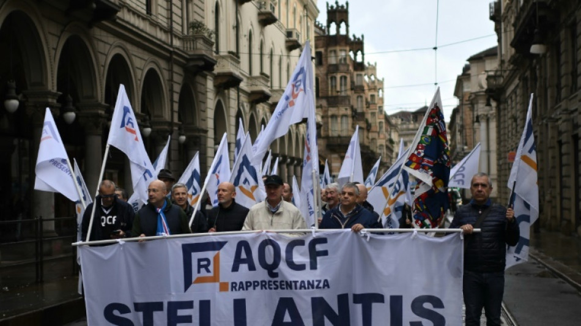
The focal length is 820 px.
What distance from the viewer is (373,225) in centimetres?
836

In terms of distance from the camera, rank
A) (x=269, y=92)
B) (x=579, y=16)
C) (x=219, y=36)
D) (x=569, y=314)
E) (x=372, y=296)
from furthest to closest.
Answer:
(x=269, y=92) > (x=219, y=36) > (x=579, y=16) > (x=569, y=314) > (x=372, y=296)

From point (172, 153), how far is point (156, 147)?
0.71 m

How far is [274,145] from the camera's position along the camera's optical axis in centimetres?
5016

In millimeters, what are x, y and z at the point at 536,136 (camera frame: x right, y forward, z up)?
(10679, 35719, 1141)

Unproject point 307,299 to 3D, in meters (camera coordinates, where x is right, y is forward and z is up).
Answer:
(0.15, 7.46, -1.24)

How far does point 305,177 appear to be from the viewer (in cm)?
998

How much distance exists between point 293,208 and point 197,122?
24.4 m

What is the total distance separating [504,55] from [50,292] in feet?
145

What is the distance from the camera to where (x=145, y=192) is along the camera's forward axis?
11.6 metres

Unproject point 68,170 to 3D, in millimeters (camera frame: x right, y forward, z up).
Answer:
(-2780, 10297, -92)

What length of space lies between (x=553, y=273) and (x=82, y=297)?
9.93 metres

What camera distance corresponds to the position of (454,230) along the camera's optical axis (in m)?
7.34

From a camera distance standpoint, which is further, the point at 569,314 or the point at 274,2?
the point at 274,2

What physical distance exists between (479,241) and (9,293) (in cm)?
789

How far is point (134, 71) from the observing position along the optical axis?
85.8ft

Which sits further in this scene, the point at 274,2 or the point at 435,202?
the point at 274,2

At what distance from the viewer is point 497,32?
56.7 meters

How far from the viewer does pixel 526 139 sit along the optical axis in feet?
29.1

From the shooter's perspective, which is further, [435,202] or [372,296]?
[435,202]

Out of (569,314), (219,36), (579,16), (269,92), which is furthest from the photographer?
(269,92)

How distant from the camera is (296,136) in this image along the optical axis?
5806cm

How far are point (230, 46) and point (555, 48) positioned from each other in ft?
49.2
